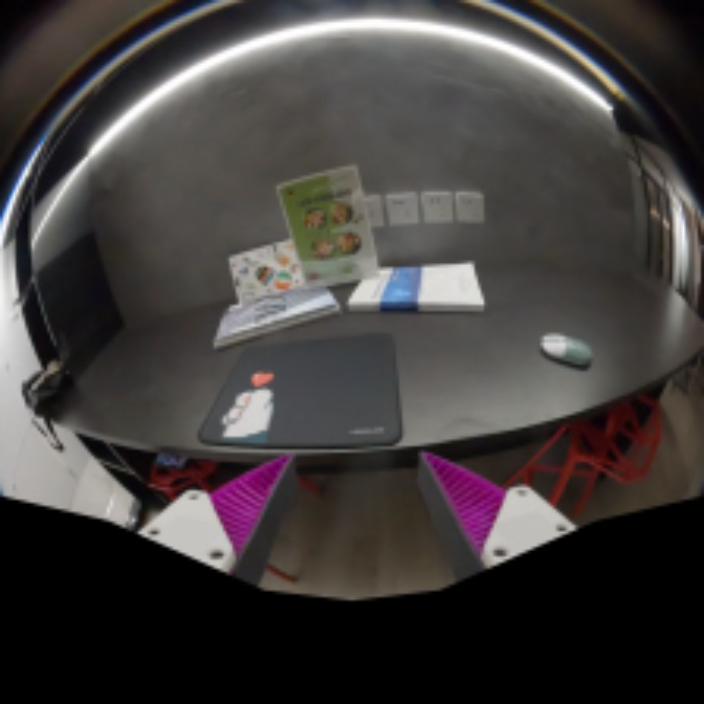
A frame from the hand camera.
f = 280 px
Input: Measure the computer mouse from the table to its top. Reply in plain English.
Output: In this pose, the height of the computer mouse is 2.7 cm.
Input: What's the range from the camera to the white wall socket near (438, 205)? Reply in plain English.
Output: The z-distance from the camera to the white wall socket near (438, 205) is 67.4 cm.
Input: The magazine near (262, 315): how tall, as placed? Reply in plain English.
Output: The magazine near (262, 315) rises 2.2 cm from the table.
